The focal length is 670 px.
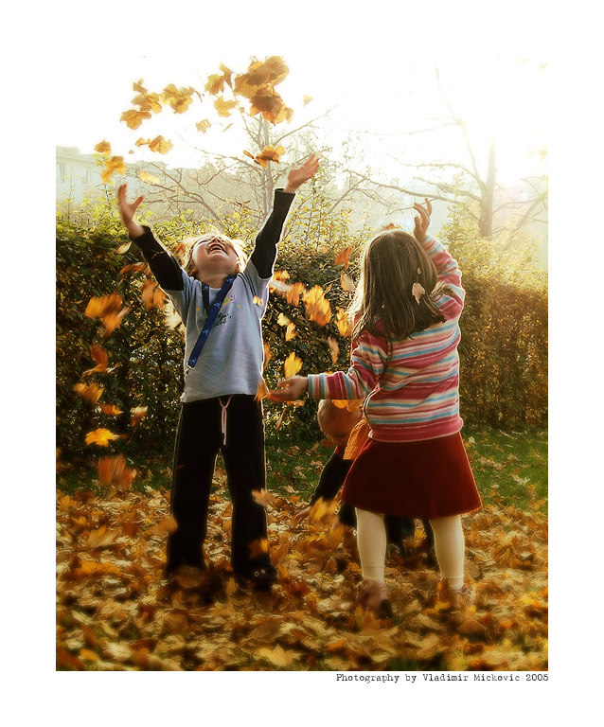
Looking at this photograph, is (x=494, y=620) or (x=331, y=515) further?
(x=331, y=515)

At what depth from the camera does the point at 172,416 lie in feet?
16.3

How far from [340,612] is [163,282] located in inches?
60.1

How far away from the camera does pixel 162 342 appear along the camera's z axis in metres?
4.89

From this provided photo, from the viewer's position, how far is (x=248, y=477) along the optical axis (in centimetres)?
282

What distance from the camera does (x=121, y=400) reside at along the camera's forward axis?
15.7 feet

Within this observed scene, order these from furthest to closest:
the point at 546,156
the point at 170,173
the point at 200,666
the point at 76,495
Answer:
the point at 170,173 → the point at 76,495 → the point at 546,156 → the point at 200,666

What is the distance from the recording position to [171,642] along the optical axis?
262 centimetres

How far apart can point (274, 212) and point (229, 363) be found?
647mm

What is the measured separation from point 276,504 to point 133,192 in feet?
16.5

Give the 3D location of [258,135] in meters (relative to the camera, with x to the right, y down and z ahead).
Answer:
(-0.36, -1.92, 5.67)

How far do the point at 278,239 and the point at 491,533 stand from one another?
2266mm

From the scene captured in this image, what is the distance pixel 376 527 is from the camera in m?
2.58

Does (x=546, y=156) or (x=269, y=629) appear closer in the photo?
(x=269, y=629)

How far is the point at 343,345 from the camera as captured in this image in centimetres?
545

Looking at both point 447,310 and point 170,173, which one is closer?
point 447,310

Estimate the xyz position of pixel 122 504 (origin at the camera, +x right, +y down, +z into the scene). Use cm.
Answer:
(-114, 89, 426)

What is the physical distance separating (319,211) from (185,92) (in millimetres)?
3132

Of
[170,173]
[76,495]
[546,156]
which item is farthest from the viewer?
[170,173]

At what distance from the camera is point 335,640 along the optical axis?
2.60 metres

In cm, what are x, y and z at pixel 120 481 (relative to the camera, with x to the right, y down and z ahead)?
(-114, 74, 423)

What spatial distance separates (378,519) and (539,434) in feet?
15.0

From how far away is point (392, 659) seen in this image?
2.56 metres
